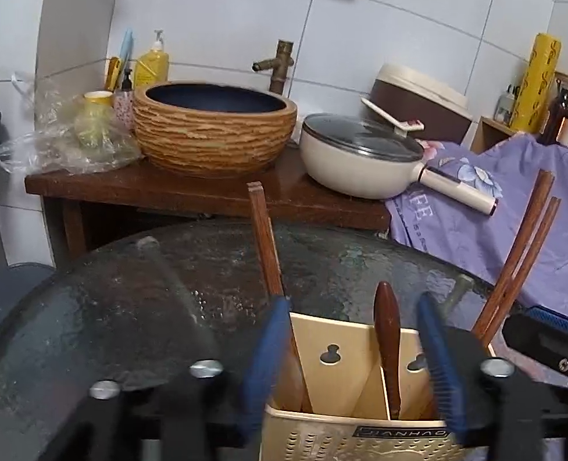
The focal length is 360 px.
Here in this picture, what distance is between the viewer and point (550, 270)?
1.978ft

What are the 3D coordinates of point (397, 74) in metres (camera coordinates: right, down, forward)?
(0.289, -0.416, 0.846)

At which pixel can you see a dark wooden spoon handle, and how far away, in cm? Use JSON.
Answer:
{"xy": [388, 329], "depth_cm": 19.3}

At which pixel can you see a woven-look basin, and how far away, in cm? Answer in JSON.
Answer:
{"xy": [213, 131], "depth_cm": 63.7}

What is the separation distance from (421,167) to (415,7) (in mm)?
602

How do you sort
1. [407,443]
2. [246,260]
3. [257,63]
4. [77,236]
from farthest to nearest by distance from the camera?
[257,63] → [77,236] → [246,260] → [407,443]

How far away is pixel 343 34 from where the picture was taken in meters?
0.944

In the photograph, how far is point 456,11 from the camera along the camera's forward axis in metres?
0.903

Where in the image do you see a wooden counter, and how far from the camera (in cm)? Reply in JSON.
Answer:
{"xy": [215, 189], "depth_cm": 69.2}

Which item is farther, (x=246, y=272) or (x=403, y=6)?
(x=403, y=6)

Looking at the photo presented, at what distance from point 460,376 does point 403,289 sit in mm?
461

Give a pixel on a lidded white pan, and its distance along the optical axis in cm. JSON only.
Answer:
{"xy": [366, 160], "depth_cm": 67.4}

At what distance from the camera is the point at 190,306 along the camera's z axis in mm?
423

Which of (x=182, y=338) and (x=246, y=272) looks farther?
(x=246, y=272)

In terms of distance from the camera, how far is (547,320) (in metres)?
0.123

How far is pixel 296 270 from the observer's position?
1.703 feet

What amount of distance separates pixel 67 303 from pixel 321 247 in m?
0.397

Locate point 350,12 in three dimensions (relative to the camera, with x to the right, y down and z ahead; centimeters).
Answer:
(17.2, -64.9, 90.8)

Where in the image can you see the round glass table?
(122, 311)

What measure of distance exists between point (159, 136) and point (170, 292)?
35.6 centimetres

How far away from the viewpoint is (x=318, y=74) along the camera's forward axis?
3.298 ft

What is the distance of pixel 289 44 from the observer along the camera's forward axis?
34.28 inches
